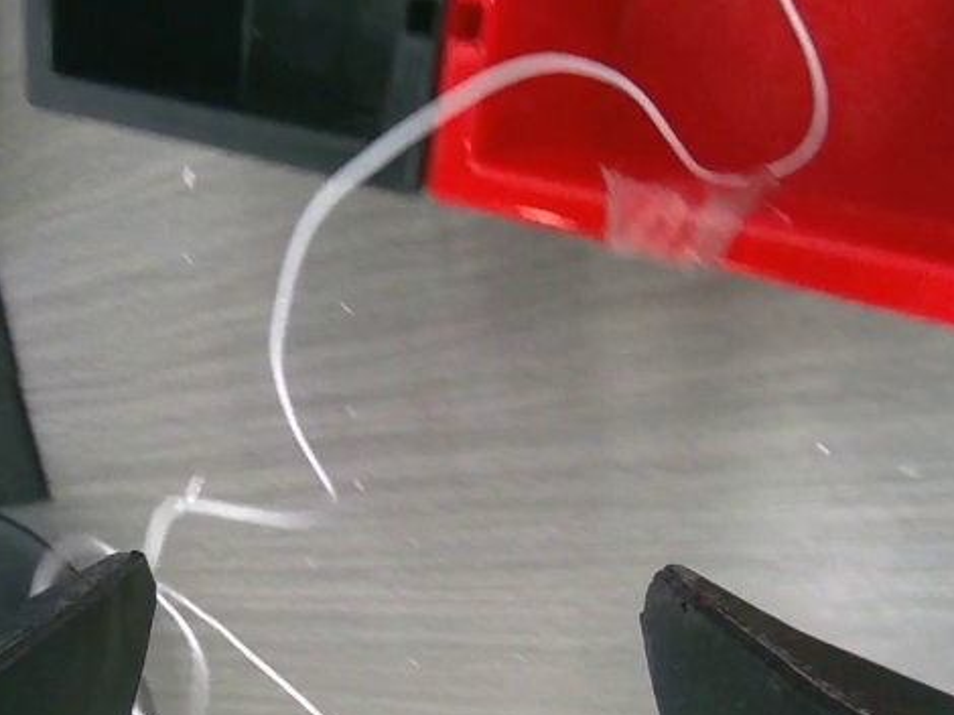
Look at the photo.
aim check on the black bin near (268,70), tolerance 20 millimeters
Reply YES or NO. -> NO
